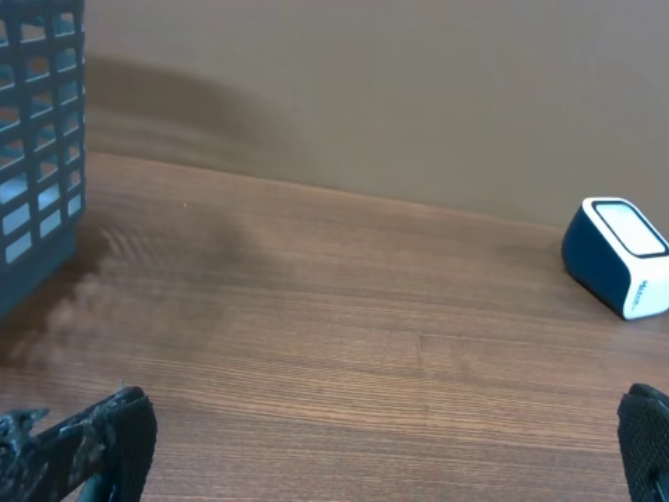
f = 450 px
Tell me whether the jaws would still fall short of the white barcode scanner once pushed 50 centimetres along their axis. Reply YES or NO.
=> NO
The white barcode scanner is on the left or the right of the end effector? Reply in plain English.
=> Right, no doubt.
